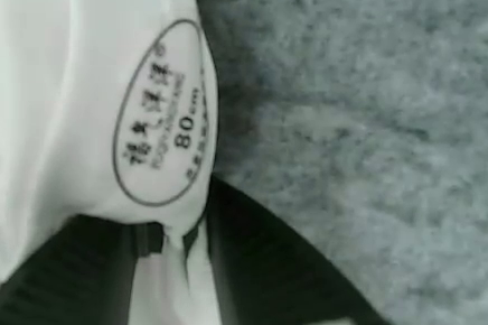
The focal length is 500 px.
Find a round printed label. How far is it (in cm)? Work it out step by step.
Location: (161, 113)
Edge pixels: (120, 110), (207, 115)
Apparent span = sqrt((207 - 120)**2 + (115 - 110)**2) = 87 px
Physical span ~ 1.7 cm
Distance from the camera = focal length * physical span / apparent span = 500 * 1.7 / 87 = 9.8 cm
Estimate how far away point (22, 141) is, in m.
0.09
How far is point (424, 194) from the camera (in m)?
0.12
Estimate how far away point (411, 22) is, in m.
0.10
